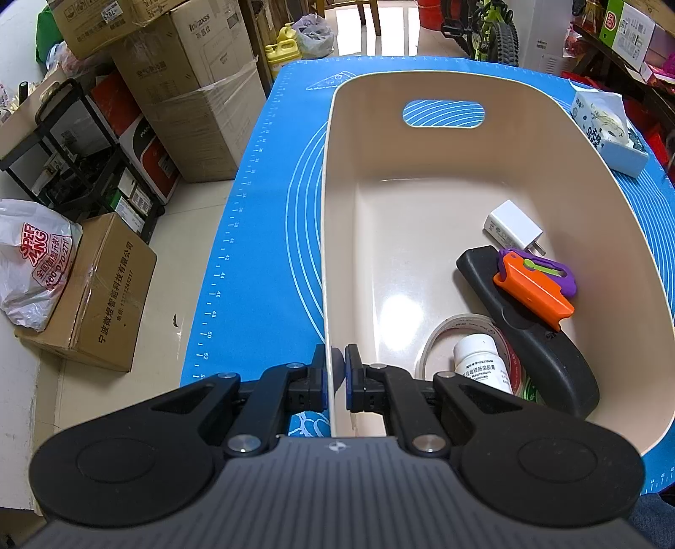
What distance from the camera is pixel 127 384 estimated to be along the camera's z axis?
2.260ft

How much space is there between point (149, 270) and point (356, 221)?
0.802 metres

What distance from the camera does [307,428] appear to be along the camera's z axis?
21.2 centimetres

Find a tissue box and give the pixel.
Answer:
(608, 131)

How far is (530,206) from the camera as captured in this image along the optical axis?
0.267m

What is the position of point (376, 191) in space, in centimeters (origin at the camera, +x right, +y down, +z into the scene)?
(3.8, -8.3, 29.9)

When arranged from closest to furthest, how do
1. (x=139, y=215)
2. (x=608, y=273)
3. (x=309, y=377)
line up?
1. (x=309, y=377)
2. (x=608, y=273)
3. (x=139, y=215)

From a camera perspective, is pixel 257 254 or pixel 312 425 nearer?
pixel 312 425

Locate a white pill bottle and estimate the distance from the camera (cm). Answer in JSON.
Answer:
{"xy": [481, 363], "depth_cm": 18.1}

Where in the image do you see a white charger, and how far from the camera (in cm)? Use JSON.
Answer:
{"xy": [513, 227], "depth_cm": 24.1}

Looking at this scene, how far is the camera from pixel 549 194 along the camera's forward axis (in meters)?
0.235

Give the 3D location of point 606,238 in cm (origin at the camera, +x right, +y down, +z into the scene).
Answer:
(19.4, -2.7, 16.4)

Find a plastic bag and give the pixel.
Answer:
(34,262)

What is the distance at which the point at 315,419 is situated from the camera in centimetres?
21.4

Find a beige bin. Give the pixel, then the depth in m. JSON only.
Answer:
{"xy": [464, 178], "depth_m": 0.294}

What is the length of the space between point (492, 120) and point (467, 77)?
0.169 ft

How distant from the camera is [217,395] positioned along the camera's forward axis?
0.076 metres

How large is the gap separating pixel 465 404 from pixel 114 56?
988 mm

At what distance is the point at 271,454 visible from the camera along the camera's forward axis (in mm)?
55

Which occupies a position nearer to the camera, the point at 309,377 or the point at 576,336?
the point at 309,377

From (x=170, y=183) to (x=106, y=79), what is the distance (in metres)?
0.469

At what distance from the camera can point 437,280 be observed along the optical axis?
251 mm

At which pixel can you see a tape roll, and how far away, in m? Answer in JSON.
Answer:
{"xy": [439, 338], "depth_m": 0.227}
